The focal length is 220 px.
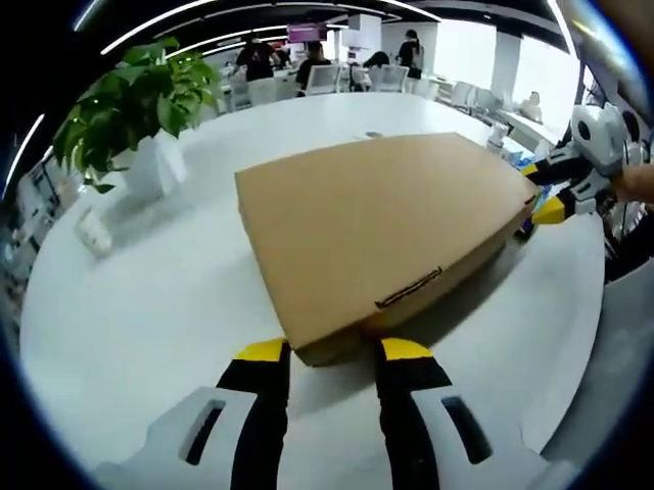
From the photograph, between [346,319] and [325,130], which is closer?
[346,319]

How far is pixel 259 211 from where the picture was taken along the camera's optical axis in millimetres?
127

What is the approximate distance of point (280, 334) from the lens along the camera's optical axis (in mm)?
169

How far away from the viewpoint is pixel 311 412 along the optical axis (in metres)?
0.13

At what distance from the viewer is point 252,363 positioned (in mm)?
81

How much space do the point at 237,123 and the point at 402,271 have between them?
2.440 ft

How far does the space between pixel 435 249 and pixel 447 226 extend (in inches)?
0.87

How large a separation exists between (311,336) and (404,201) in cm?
9.6

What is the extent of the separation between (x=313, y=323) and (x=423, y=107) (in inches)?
37.51

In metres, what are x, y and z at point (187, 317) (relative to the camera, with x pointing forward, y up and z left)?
(0.174, -0.076, 0.150)

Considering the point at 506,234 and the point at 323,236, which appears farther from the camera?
the point at 506,234

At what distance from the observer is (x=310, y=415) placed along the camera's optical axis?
12.5 cm

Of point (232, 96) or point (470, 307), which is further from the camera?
point (232, 96)

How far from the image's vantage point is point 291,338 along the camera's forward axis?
7.9 cm

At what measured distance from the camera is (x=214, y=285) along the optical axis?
0.658 feet

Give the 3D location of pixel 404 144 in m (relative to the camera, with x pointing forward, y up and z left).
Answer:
(0.193, 0.100, -0.070)

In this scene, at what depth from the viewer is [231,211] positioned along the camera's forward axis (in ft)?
0.91
